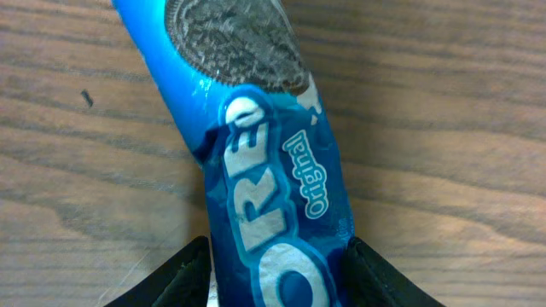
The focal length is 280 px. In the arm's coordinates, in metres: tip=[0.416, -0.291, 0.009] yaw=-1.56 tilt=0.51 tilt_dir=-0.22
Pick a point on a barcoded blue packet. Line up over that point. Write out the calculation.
Barcoded blue packet: pixel (218, 47)
Where the gripper would land: (272, 252)
Offset right in the image ≈ -0.017 m
Offset up in the image ≈ 0.062 m
Image right, in the arm's axes = (cos(yaw), sin(yaw)) = (cos(-1.56), sin(-1.56)) = (0.011, -1.000)
Image up, in the arm's axes = (-sin(yaw), cos(yaw)) = (1.000, 0.011)
Move = offset right × image right + offset up × image up = -0.017 × (0.011, -1.000) + 0.062 × (1.000, 0.011) = (0.062, 0.018) m
Goal = tip + move = (0.416, -0.291) + (0.062, 0.018) = (0.478, -0.273) m
Distance to move = √(0.062² + 0.018²) = 0.065 m
Already lined up (within 0.02 m)? 0.065 ≥ 0.02, so no
